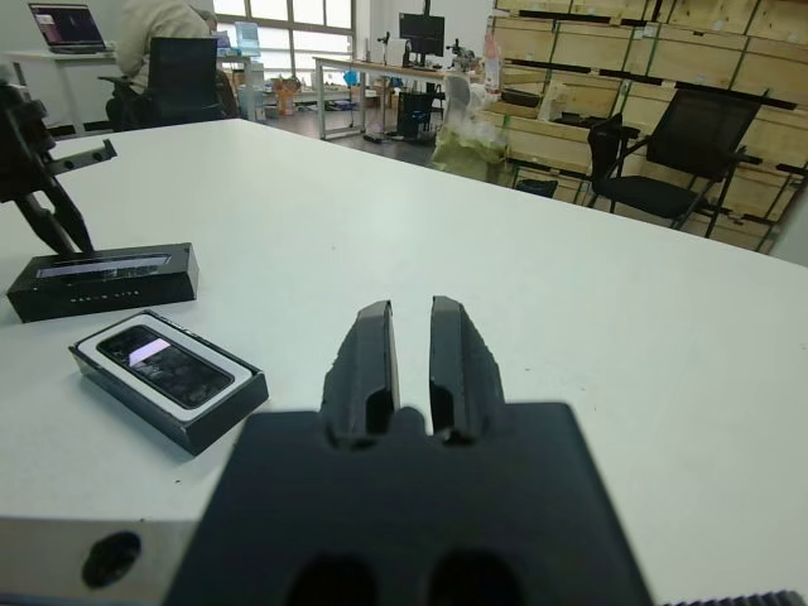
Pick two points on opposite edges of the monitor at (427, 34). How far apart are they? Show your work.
Physical span ≈ 39.7 cm
Opposite edges: (399, 33), (443, 36)
Apparent span = √((443 − 399)² + (36 − 33)²) = 44 px
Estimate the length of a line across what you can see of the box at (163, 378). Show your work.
Physical span ≈ 5.4 cm
Opposite edges: (138, 414), (196, 334)
Apparent span = √((196 − 138)² + (414 − 334)²) = 99 px
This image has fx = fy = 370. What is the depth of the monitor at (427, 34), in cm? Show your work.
Depth = focal length × physical span / apparent span = 370 × 39.7 / 44 = 333.8 cm
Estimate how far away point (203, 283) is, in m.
0.318
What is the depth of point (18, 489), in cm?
16.4
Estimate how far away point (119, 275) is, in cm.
27.1
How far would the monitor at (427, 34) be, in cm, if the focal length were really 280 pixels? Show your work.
Depth = focal length × physical span / apparent span = 280 × 39.7 / 44 = 252.6 cm
